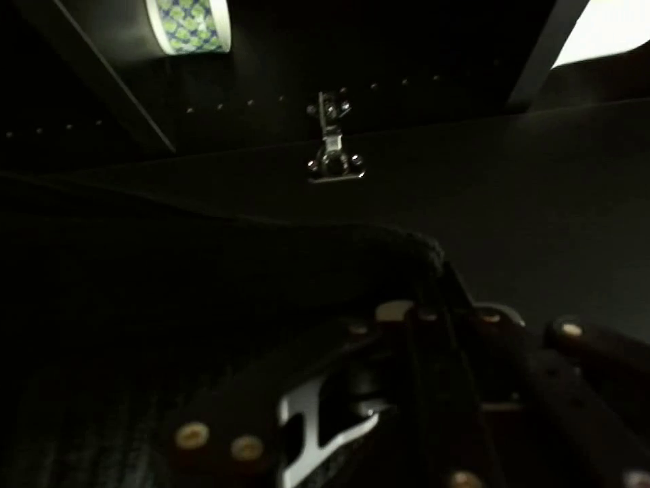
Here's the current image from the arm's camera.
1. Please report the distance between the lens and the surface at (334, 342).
115mm
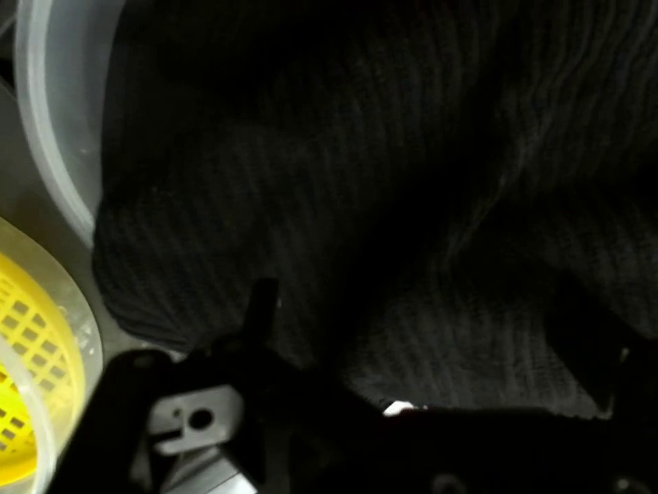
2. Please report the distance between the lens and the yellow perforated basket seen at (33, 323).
219mm
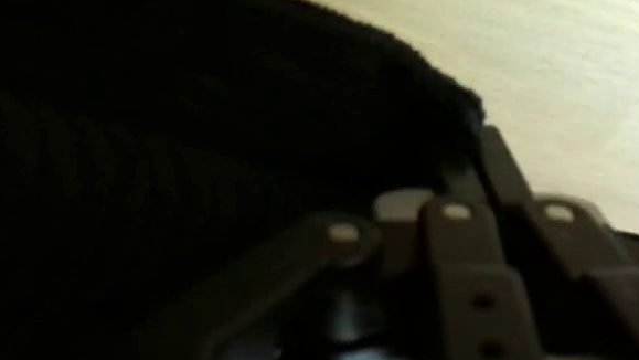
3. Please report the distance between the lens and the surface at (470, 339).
93mm
